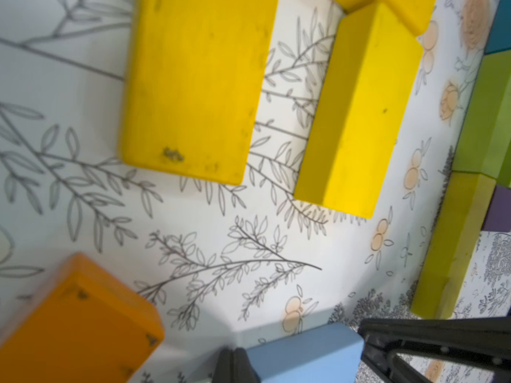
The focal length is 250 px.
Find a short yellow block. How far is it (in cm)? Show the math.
Pixel: (469, 191)
Endpoints: (431, 239), (473, 252)
Size in pixels = √((473 − 431)² + (252 − 239)²) = 44 px
Physical size ≈ 2.8 cm
Distance from the camera = focal length × physical size / size in pixels = 250 × 2.8 / 44 = 15.9 cm
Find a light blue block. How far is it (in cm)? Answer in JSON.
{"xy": [305, 366], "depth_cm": 9.7}
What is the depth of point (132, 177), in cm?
6.5
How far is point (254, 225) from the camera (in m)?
0.089
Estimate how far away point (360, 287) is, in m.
0.132
